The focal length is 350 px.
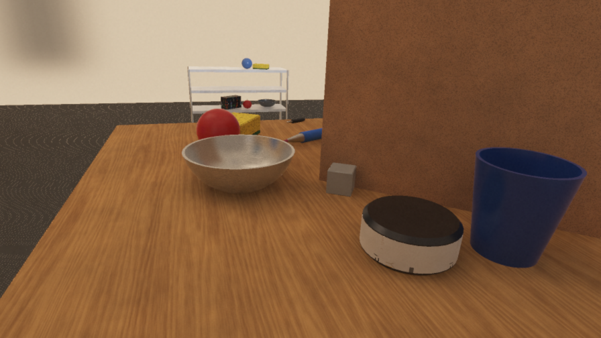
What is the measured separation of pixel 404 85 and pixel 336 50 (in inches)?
3.41

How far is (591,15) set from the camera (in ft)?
0.987

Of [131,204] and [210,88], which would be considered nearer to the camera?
[131,204]

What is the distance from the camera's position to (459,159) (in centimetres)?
38.3

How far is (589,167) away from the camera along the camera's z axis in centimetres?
33.5

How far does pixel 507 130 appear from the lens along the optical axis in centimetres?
35.4

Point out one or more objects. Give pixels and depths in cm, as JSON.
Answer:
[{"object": "bowl", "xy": [238, 157], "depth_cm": 48.3}, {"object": "marker", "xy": [306, 136], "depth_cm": 60.9}, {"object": "can", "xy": [410, 235], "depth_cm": 27.6}, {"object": "ball", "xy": [217, 124], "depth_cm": 51.7}]

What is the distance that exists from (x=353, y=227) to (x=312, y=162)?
18.8 cm

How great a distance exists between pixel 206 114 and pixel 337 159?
21.6 centimetres

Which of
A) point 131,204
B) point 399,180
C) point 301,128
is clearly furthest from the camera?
point 301,128

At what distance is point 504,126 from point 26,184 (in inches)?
102.05

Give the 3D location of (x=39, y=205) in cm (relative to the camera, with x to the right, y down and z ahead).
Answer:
(-140.1, 19.7, 190.0)

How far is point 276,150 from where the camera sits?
1.547 ft

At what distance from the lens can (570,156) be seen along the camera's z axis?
1.112ft

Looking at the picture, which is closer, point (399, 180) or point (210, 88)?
point (399, 180)

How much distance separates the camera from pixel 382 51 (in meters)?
0.381

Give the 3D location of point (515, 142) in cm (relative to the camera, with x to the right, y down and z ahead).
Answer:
(21.6, -2.7, 35.5)

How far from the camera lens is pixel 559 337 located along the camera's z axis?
23.0 cm
